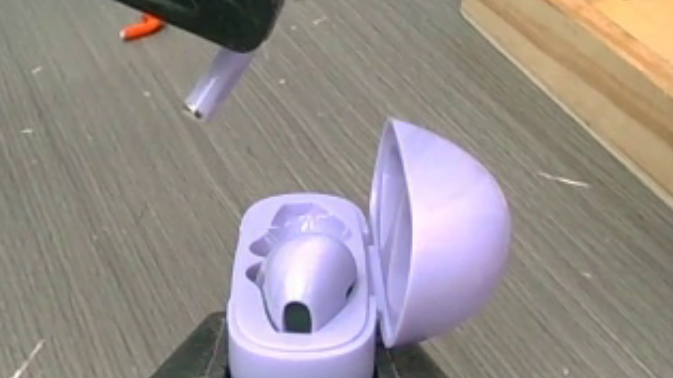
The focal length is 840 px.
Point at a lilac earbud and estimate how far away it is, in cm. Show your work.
Position in the image: (310, 276)
Opposite edges: (292, 238), (326, 326)
Apparent span = √((326 − 292)² + (326 − 238)²) = 94 px
True span ≈ 1.3 cm
Depth = focal length × true span / apparent span = 840 × 1.3 / 94 = 11.6 cm
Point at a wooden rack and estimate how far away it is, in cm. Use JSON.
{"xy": [665, 1], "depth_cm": 50.6}
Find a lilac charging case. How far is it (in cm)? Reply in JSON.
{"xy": [428, 250], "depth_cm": 10.4}
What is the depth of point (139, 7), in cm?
13.7
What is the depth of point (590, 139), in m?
0.419
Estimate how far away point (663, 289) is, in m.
0.348
